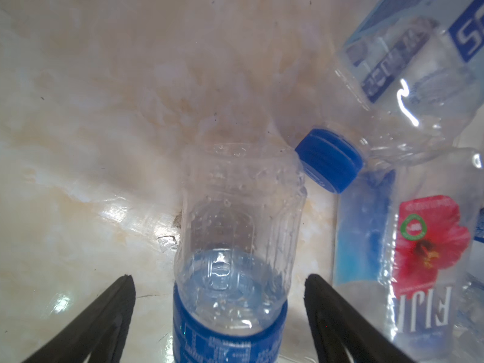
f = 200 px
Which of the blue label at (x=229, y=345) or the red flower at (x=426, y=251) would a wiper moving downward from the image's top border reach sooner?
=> the red flower
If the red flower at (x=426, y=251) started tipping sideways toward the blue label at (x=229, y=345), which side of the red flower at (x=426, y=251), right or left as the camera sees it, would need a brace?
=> left
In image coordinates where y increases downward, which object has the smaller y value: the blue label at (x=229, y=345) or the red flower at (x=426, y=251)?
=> the red flower
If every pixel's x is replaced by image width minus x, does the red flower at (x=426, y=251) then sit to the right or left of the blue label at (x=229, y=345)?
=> left
